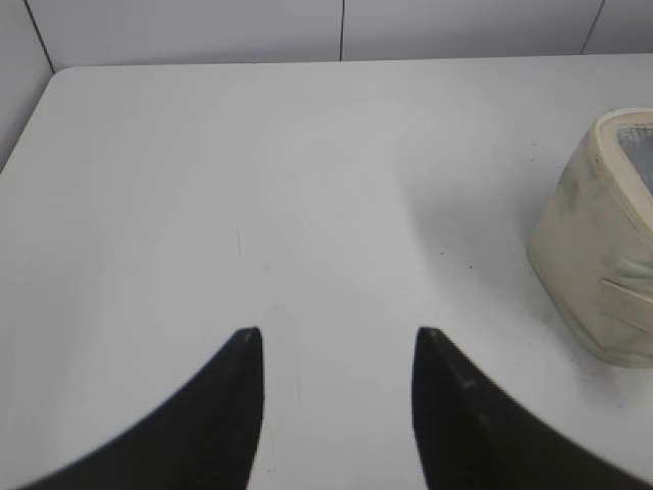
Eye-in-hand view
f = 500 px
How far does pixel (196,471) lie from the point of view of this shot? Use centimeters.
6.6
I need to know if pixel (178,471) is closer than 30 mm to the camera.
Nope
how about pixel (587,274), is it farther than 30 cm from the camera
Yep
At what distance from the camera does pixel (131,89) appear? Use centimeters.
64.3
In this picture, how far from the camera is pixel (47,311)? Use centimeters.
41.6
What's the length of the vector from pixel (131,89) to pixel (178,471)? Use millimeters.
656
